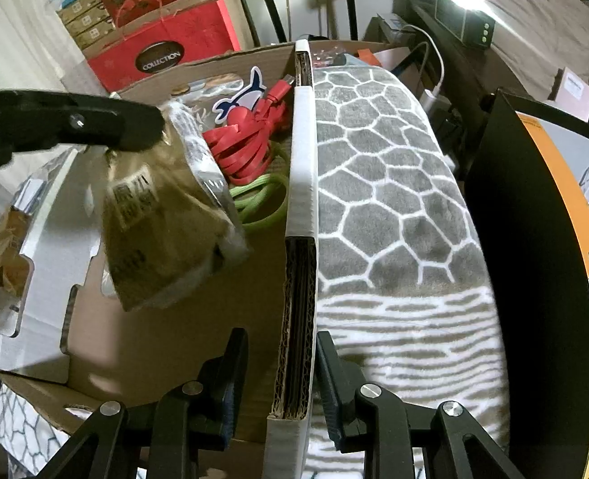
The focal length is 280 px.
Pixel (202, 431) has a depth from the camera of 5.9 cm.
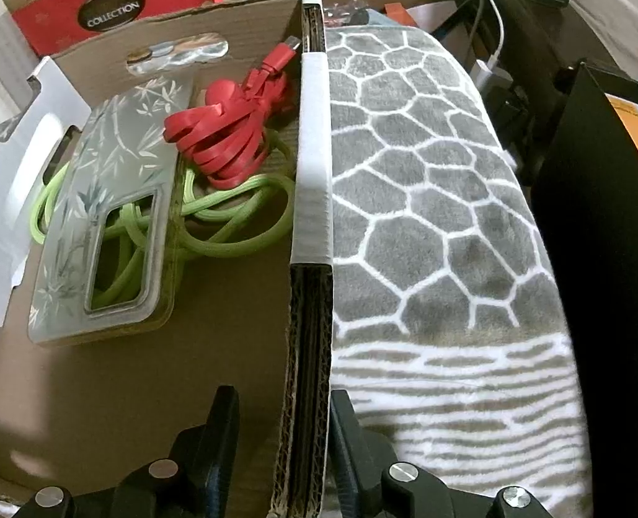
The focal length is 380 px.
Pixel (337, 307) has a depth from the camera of 14.8 cm.
